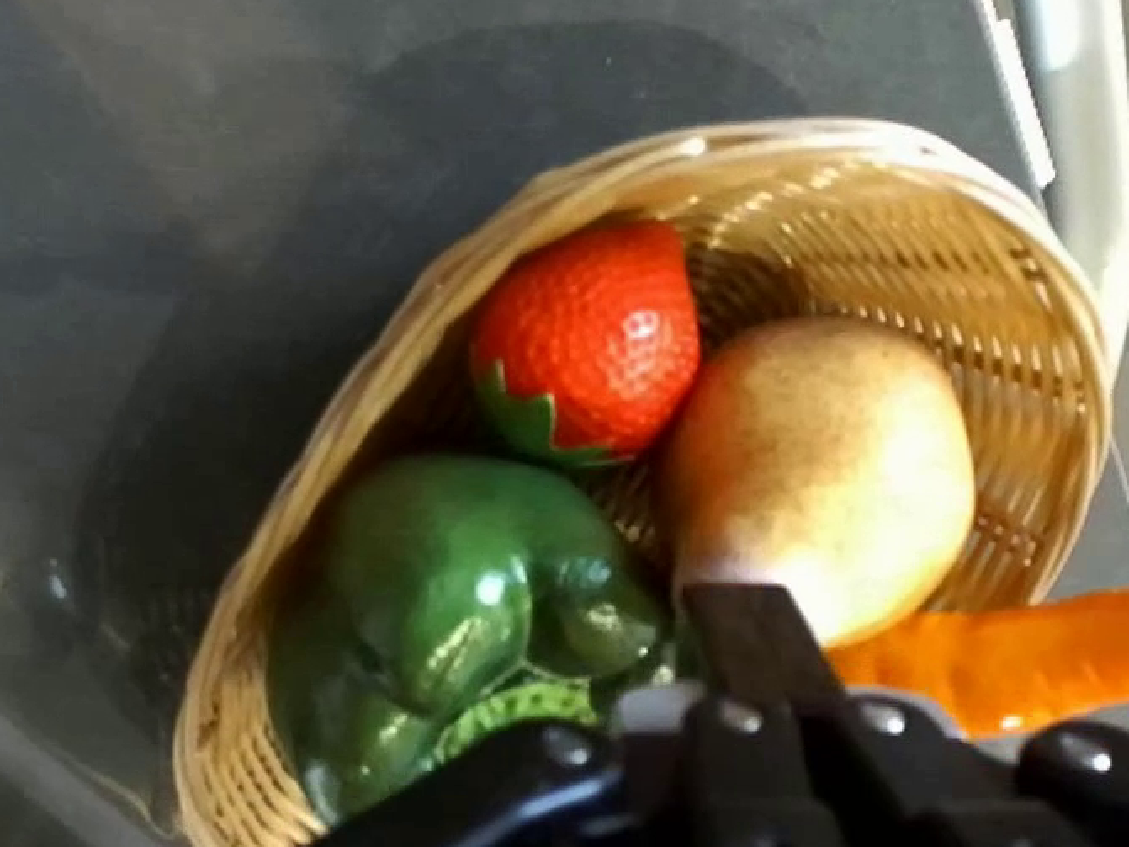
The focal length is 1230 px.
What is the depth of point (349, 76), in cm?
23.2
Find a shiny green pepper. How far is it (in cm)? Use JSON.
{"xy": [455, 583], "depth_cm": 21.0}
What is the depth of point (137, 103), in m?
0.230
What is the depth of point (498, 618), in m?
0.211
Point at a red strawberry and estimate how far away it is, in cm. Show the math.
Location: (594, 337)
Endpoints: (469, 375), (699, 326)
Span in the image = √((699 − 469)² + (375 − 326)²) = 235 px
Physical span ≈ 4.4 cm
Distance = focal length × physical span / span in the image = 1230 × 4.4 / 235 = 23.0 cm
